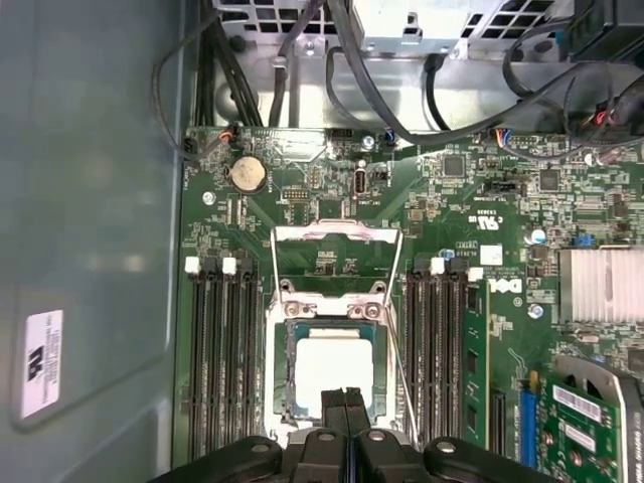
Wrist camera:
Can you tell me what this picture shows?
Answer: A black gripper reaches over a green Dell circuit board inside a computer case, with a processor in its socket, memory slots, cables and a silver finned heatsink around it.
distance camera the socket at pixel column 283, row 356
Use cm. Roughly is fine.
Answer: ~23 centimetres
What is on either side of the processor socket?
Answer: There are rows of long, dark memory slots on both sides of the processor socket.
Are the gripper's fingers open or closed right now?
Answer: They look closed.
